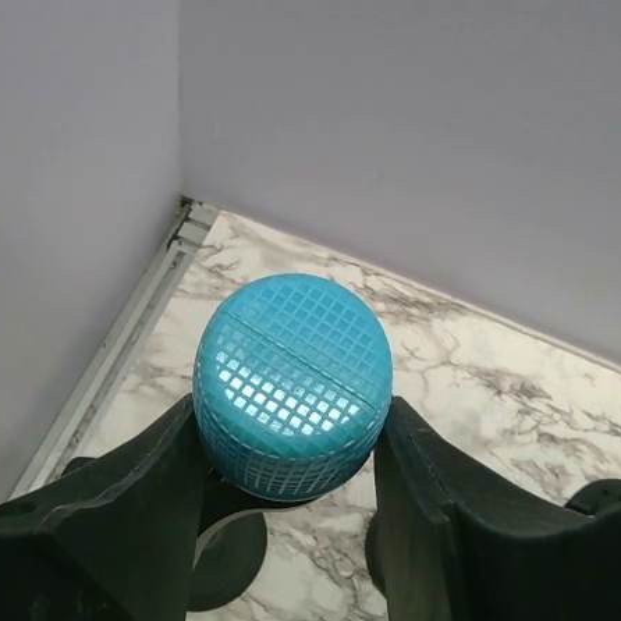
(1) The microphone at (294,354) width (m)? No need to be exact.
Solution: 0.04 m
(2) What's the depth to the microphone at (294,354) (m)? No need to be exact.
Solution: 0.11 m
